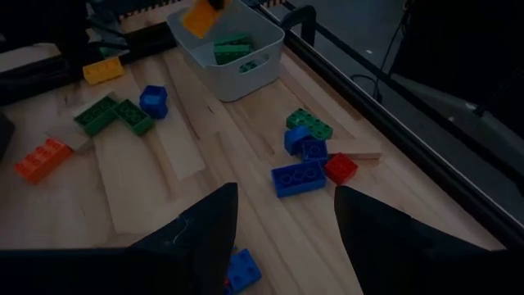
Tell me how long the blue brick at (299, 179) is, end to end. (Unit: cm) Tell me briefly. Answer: I make the blue brick at (299, 179) about 6.6 cm.
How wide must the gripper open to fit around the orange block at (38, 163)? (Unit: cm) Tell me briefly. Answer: About 3.8 cm across.
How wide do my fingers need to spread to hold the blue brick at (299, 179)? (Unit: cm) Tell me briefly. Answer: 3.6 cm wide.
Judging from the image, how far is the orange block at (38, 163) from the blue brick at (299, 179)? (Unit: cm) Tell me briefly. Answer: It's about 36.2 cm.
